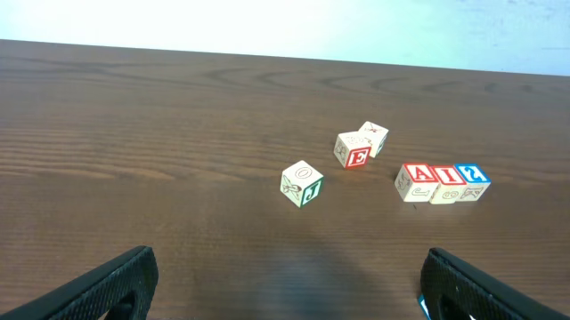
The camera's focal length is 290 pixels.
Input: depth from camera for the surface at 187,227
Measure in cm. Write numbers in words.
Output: twenty-six centimetres
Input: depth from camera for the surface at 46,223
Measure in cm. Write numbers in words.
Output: twenty-five centimetres
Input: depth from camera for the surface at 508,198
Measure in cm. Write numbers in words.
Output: thirty-three centimetres
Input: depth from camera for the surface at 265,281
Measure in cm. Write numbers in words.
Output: twenty-three centimetres
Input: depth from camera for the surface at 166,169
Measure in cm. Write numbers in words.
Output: thirty-two centimetres
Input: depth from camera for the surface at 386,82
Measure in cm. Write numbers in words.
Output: fifty-four centimetres
